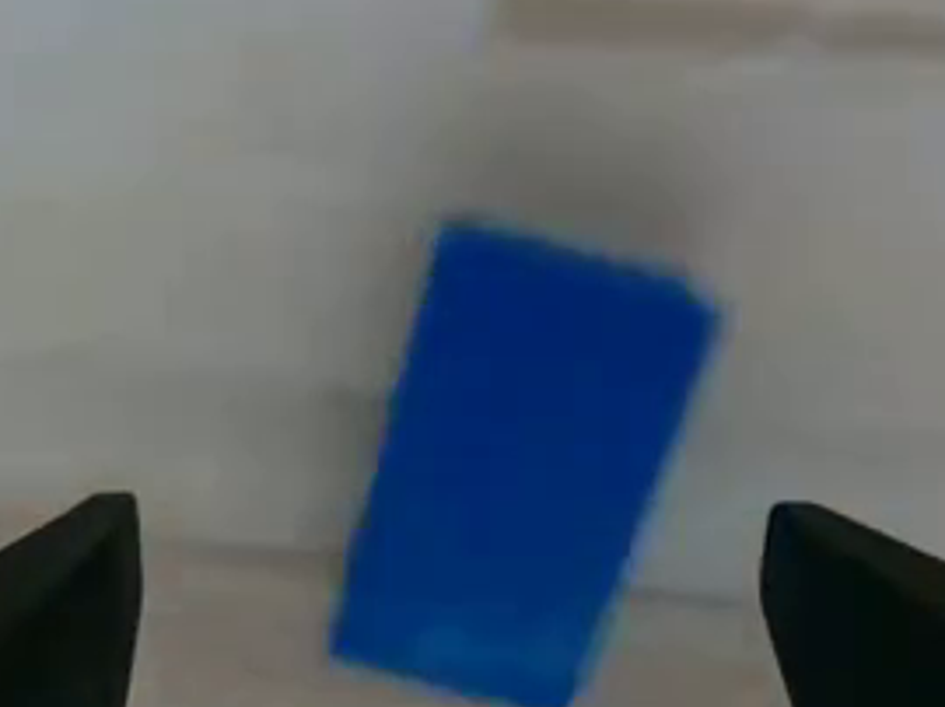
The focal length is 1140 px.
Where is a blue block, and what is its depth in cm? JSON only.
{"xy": [523, 460], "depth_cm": 14.8}
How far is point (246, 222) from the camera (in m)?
0.158
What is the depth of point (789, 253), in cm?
15.2
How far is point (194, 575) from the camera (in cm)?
17.9
